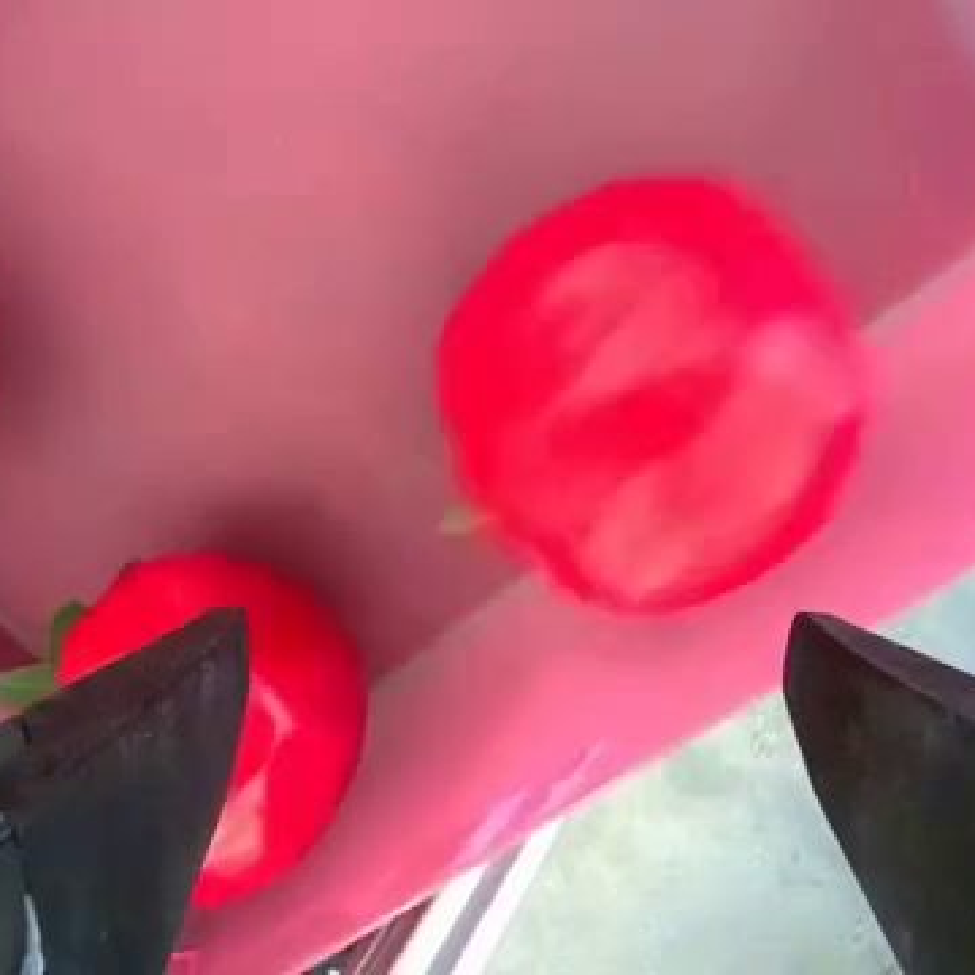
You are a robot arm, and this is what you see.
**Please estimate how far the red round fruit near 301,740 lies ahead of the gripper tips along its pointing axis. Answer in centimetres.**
~5.4 cm

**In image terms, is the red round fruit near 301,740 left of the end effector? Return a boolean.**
True

